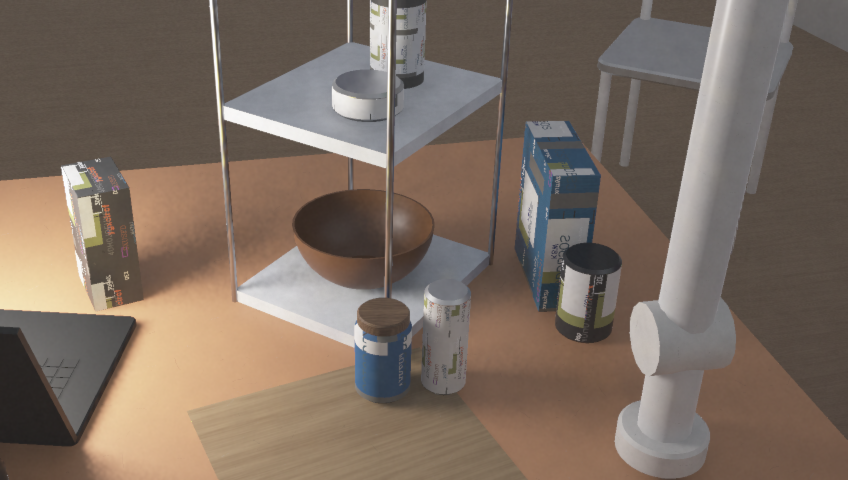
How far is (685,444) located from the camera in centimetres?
111.3

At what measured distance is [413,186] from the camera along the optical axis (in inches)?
66.16

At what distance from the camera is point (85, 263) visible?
1.332m

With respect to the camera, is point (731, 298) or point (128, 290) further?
point (731, 298)

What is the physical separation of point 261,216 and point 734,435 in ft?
2.509

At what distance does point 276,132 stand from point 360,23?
3099mm

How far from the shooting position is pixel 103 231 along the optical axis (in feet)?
4.274

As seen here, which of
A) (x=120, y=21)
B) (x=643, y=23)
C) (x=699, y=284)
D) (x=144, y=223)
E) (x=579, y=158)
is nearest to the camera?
(x=699, y=284)

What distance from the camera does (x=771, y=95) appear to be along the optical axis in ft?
8.245

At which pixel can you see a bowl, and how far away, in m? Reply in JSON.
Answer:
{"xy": [361, 236], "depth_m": 1.467}

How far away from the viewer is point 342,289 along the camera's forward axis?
138.3 centimetres

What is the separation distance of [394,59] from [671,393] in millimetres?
450

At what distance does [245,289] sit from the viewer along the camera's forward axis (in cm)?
137.6

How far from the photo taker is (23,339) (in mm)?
973

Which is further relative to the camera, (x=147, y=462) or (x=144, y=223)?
(x=144, y=223)

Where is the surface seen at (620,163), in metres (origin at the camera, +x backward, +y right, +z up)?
(-3.166, 0.598, 0.233)

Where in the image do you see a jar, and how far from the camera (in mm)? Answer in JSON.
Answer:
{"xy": [383, 350], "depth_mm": 1163}

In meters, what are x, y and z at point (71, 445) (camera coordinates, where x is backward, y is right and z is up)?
(-1.129, -0.382, -0.223)

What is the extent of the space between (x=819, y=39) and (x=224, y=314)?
353.7cm
